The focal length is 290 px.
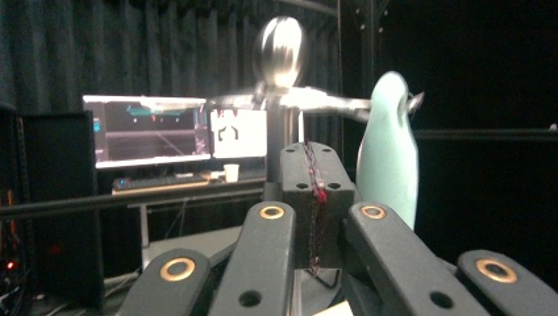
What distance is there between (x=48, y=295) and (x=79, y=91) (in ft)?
3.863

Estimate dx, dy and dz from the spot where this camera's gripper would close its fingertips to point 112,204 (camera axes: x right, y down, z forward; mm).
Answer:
(-573, 154, 849)

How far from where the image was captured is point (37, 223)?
1588 mm

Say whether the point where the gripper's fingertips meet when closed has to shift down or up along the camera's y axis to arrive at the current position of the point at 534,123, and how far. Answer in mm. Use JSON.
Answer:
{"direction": "up", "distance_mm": 127}

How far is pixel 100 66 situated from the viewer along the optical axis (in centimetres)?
170.3

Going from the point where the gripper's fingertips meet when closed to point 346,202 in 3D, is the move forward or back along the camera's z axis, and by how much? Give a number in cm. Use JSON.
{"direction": "back", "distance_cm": 2.9}

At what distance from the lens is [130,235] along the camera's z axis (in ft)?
6.145

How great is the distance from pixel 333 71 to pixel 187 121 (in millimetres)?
1504

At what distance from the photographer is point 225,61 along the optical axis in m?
2.067

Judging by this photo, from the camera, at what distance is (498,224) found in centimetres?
110.1

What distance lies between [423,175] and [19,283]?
2.073 m

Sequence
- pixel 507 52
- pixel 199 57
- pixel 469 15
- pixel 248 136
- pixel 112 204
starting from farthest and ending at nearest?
1. pixel 199 57
2. pixel 248 136
3. pixel 469 15
4. pixel 507 52
5. pixel 112 204

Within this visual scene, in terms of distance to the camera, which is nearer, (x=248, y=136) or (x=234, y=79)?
(x=248, y=136)

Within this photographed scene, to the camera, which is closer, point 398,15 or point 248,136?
point 398,15

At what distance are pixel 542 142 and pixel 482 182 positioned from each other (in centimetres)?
24.0

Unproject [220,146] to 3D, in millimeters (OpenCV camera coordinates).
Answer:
(-344, -69, 1681)

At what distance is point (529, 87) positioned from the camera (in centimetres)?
100.8

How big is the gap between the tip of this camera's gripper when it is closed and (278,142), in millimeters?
38

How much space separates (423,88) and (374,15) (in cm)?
46.9

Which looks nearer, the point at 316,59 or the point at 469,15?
the point at 469,15

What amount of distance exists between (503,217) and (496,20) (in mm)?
753

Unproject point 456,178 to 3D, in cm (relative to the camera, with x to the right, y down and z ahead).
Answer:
(75.9, 8.5, 121.9)

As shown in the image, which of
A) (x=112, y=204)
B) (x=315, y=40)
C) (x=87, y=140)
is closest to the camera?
(x=112, y=204)

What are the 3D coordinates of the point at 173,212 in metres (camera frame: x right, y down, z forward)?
(-0.676, 0.344, 1.818)

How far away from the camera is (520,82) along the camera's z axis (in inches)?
40.48

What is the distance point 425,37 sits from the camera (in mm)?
1309

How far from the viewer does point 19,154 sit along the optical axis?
1490 millimetres
